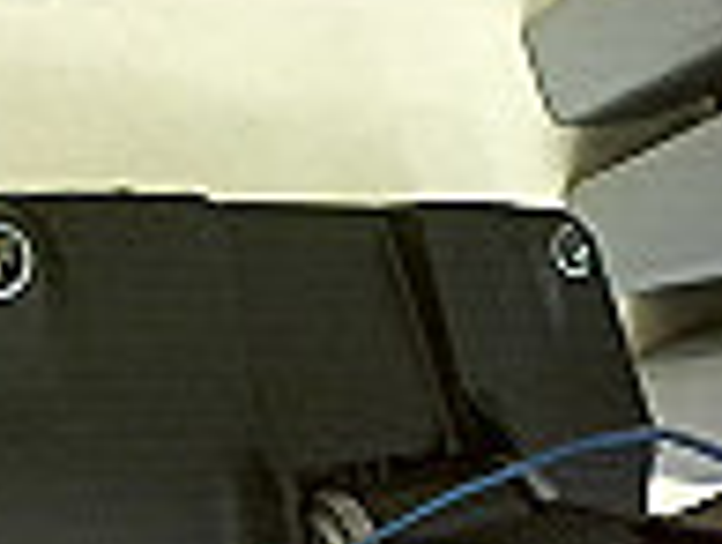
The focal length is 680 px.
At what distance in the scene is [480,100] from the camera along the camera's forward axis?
1.117m

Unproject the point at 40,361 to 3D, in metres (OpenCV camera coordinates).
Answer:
(-0.214, 0.060, 0.442)

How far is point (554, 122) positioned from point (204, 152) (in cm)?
63.5

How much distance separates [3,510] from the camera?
40.9cm

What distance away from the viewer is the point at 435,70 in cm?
108.3

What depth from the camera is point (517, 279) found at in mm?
665

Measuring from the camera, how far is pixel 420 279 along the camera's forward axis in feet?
2.070

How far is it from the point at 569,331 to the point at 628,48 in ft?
1.923

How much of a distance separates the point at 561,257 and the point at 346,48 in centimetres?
49.4

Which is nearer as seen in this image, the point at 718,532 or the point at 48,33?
the point at 718,532

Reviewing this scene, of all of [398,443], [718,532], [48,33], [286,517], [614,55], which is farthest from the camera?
[614,55]

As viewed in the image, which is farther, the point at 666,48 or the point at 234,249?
the point at 666,48

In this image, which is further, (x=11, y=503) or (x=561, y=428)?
(x=561, y=428)

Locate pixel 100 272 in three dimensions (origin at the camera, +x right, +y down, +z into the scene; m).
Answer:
(-0.186, 0.000, 0.476)

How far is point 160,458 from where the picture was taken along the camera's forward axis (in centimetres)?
45.1

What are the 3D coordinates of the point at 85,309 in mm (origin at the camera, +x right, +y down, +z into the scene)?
(-192, 26, 464)

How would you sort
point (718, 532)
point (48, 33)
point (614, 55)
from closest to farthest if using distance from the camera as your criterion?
1. point (718, 532)
2. point (48, 33)
3. point (614, 55)

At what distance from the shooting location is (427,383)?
0.607 metres

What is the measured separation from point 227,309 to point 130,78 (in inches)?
18.16

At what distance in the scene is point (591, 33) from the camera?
1.112 metres

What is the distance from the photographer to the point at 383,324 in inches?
24.11

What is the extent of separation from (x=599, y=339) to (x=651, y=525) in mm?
343

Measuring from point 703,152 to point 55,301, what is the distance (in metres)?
0.869
